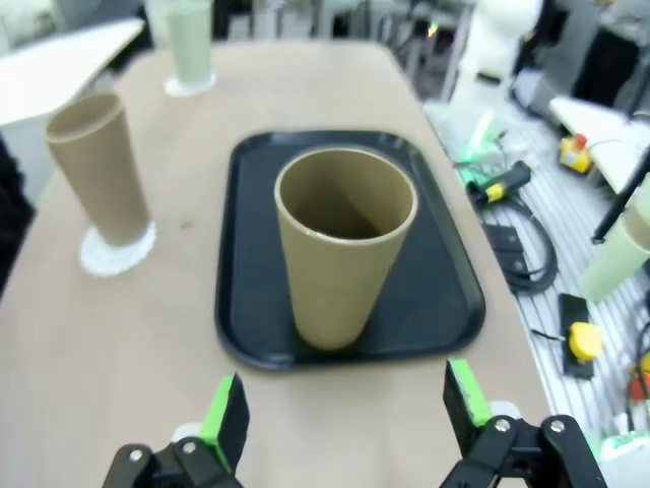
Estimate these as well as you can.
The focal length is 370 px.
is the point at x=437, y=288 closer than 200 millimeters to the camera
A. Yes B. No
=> B
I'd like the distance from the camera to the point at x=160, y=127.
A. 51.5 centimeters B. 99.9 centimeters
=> A
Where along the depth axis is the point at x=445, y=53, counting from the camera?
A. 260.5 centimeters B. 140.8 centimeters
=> A
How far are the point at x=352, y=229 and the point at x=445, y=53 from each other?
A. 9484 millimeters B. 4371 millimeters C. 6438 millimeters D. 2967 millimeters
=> D
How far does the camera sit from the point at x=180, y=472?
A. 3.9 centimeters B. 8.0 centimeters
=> B
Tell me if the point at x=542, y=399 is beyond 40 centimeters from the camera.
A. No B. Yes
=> A
